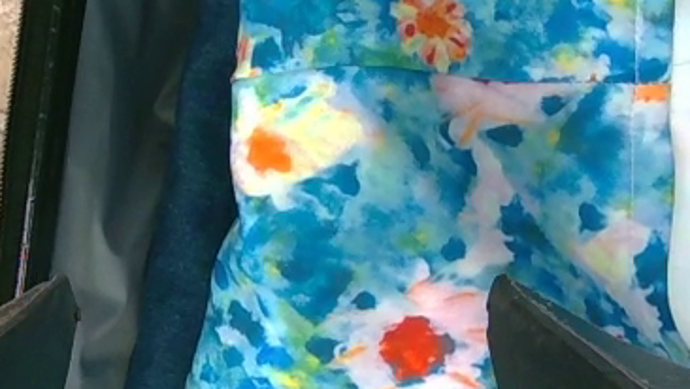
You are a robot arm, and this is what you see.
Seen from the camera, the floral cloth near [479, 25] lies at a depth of 21.7 centimeters.
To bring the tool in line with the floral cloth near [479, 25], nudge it right.
